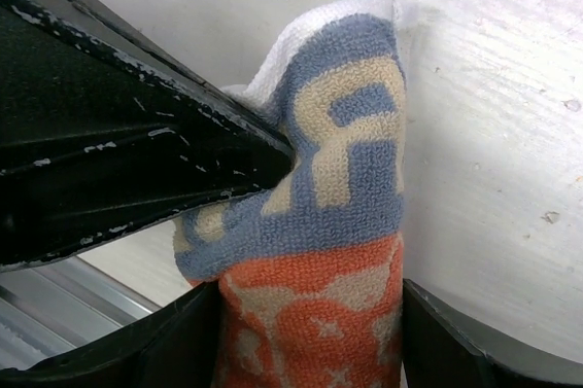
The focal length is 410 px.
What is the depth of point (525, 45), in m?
0.12
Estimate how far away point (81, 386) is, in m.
0.06
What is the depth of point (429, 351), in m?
0.11
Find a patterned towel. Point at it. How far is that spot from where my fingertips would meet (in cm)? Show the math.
Where the fingertips would meet: pixel (308, 288), depth ≈ 14.9 cm
Patterned towel: pixel (302, 254), depth ≈ 11.1 cm
Forward = object depth - fingertip depth = 11.1 - 14.9 = -3.8 cm
Right of the fingertips ≈ -0.1 cm
Down from the fingertips ≈ -1.4 cm
Distance = sqrt(forward^2 + right^2 + down^2) = sqrt((-3.8)^2 + (-0.1)^2 + (-1.4)^2) = 4.1 cm
